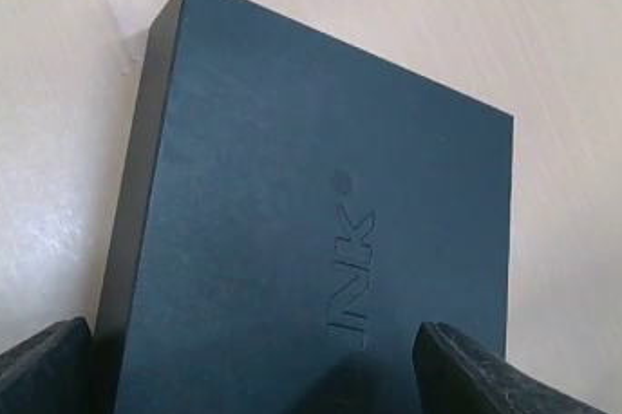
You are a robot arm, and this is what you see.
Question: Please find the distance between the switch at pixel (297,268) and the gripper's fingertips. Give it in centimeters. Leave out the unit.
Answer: 1.7

